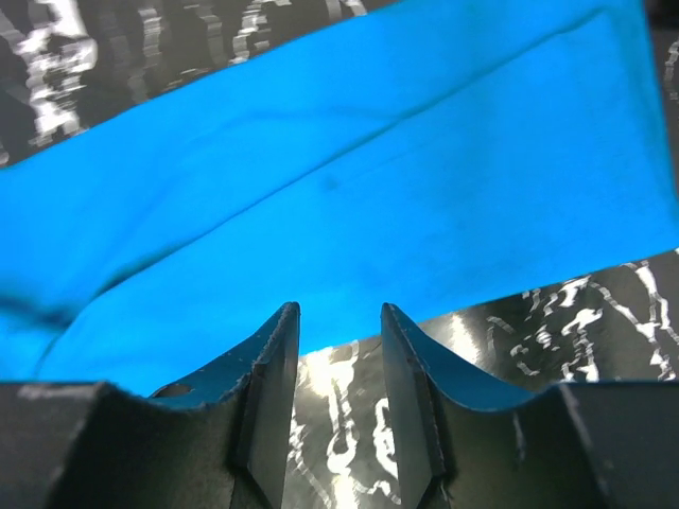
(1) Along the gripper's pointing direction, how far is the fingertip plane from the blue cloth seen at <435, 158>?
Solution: Approx. 119 mm
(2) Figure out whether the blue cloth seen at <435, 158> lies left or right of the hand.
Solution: Right
